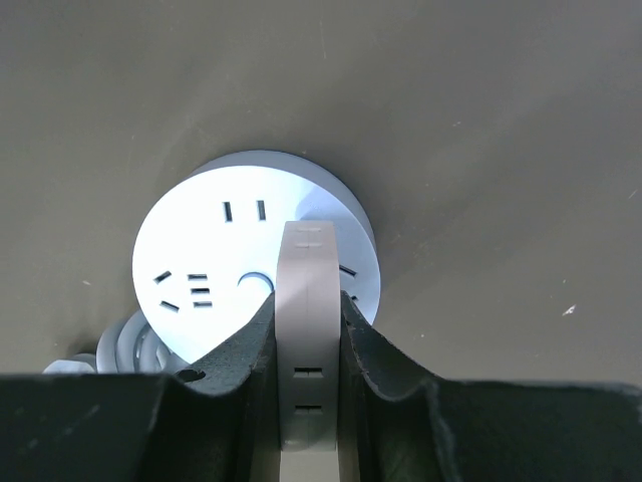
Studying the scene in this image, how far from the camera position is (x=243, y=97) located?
15.6 cm

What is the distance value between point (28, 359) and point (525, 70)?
29.2cm

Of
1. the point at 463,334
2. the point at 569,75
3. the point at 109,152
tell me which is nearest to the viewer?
the point at 569,75

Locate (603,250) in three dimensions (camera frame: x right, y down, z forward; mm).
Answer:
(125, 3, 172)

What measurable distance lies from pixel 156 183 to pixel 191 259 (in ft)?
0.147

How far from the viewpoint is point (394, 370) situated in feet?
0.254

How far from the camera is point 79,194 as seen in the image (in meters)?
0.179

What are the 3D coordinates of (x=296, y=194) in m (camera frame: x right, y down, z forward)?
(-0.009, -0.018, 0.141)

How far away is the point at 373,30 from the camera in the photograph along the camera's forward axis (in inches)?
5.61

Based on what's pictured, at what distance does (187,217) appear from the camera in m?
0.147

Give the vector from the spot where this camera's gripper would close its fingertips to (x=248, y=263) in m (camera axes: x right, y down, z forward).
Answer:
(-0.024, -0.013, 0.004)

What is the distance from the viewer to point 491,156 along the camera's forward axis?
0.520ft

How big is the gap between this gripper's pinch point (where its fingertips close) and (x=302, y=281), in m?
0.052

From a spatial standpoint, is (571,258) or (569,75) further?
(571,258)

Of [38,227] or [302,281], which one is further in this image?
[38,227]

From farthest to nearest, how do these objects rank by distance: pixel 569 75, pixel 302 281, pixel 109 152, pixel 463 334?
pixel 463 334 > pixel 109 152 > pixel 569 75 > pixel 302 281

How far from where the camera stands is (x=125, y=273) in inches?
7.72

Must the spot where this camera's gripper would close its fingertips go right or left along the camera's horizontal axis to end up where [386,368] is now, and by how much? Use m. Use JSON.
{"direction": "right", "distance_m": 0.017}

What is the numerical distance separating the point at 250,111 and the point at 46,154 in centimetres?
9.5

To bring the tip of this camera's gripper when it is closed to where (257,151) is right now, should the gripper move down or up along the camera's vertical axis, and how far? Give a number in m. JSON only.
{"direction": "up", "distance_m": 0.058}

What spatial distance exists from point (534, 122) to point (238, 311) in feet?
0.457

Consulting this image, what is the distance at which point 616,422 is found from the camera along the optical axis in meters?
0.033

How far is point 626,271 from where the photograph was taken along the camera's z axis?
175mm

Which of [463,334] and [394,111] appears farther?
[463,334]

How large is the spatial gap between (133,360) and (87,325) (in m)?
0.064

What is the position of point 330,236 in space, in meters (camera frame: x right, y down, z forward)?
(0.003, -0.002, 0.116)

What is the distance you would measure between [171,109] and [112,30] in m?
0.034
